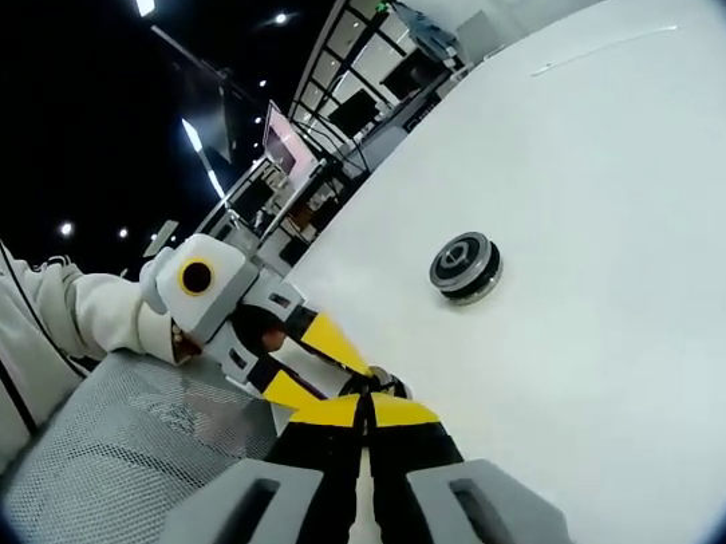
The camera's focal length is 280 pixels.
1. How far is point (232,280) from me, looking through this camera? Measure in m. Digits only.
0.200
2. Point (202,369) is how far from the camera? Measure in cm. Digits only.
28.7
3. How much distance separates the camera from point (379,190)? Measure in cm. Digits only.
51.1
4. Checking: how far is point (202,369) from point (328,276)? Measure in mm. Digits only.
208
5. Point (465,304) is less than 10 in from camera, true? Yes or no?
Yes.
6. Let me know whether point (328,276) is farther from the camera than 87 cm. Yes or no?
No.
